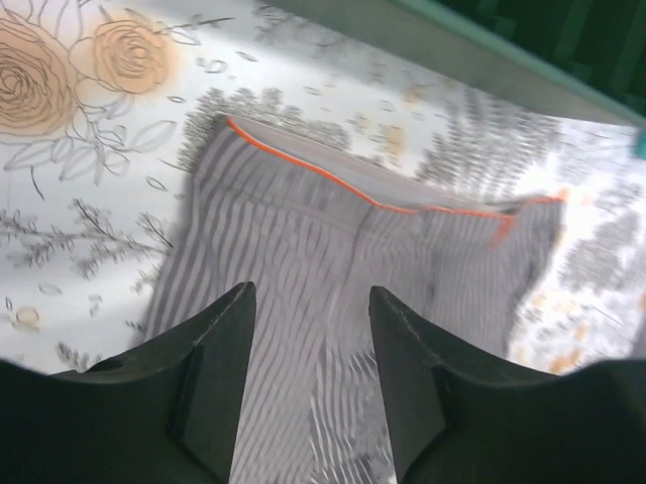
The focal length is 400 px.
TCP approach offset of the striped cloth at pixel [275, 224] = 0.062 metres.
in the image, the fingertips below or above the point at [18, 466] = Above.
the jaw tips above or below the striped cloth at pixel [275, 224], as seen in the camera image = Below.
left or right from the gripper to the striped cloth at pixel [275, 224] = Left.
